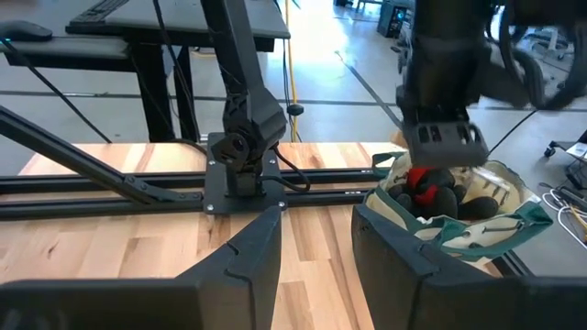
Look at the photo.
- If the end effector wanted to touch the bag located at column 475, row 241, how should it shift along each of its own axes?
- Right: 7.4 inches / down: 5.2 inches / forward: 6.9 inches
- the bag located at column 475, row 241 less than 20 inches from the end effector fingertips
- Yes
